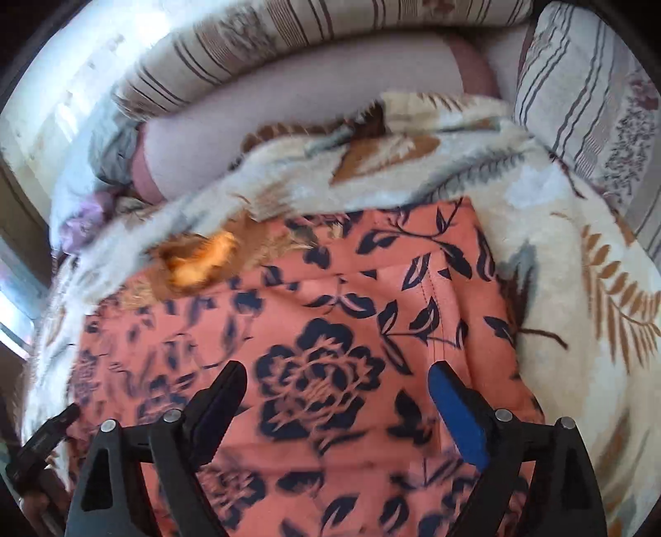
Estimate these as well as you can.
What depth would a depth sensor at the camera report for the surface at x=501, y=162?
a. 24.1 cm
b. 15.1 cm

a

The surface at x=259, y=369 or the surface at x=423, y=84: which one is nearer the camera?
a. the surface at x=259, y=369
b. the surface at x=423, y=84

a

is the surface at x=148, y=234 further away than 52 cm from cam
a. Yes
b. No

b

Depth of the surface at x=438, y=118 from the viewer?
a. 28.7 cm
b. 46.1 cm
c. 17.9 cm

a

depth from camera for the surface at x=457, y=117
a. 59.8 cm
b. 13.5 cm
c. 28.4 cm
d. 125.7 cm

c

the depth at the surface at x=495, y=395?
a. 12.2 cm
b. 6.6 cm

a

How far are the surface at x=423, y=84 and the surface at x=457, y=117 from each other?
a. 8.6 cm
b. 13.1 cm

a

